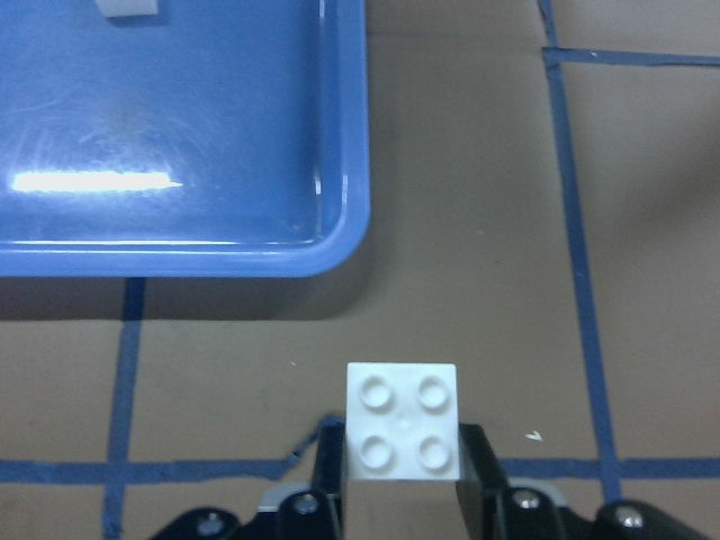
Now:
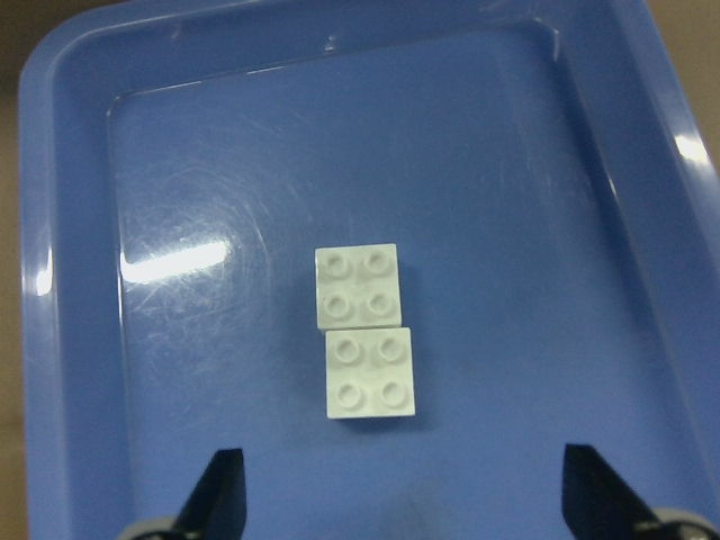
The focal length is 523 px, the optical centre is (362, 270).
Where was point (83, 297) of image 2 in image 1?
out of view
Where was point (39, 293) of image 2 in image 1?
out of view
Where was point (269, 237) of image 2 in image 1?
out of view
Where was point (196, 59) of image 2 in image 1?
out of view
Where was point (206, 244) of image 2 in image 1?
out of view
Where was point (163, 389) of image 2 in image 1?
out of view
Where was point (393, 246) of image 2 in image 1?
out of view
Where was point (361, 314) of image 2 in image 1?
out of view
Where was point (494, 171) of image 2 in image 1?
out of view
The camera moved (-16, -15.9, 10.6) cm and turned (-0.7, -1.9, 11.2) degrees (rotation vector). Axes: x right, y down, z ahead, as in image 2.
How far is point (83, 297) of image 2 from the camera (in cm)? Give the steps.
Match in image 1: out of view, so can't triangulate
Estimated depth ≈ 20.4 cm
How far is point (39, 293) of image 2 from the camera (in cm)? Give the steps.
Match in image 1: out of view, so can't triangulate
Estimated depth ≈ 19.1 cm
